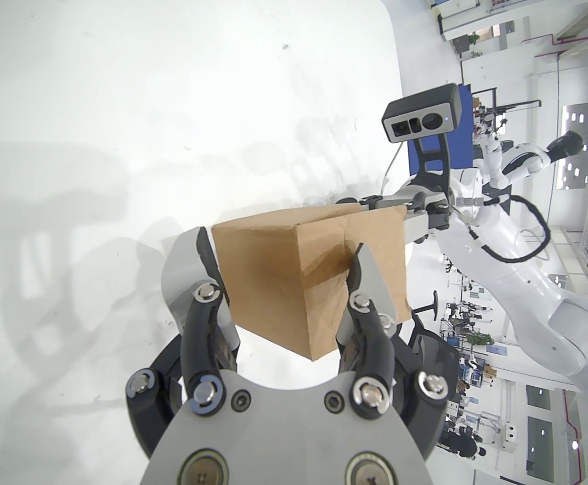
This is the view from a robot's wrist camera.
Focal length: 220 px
farther one between the spot at pixel 374,189 and the spot at pixel 172,150: the spot at pixel 374,189
the spot at pixel 277,367 distance to camera: 8.8 inches
closer to viewer the spot at pixel 385,141 vs the spot at pixel 382,234: the spot at pixel 382,234
range to the spot at pixel 330,245: 4.9 inches
the spot at pixel 53,218 range from camera: 3.8 inches
straight-line distance the spot at pixel 53,218 to the spot at pixel 330,245: 5.5 inches
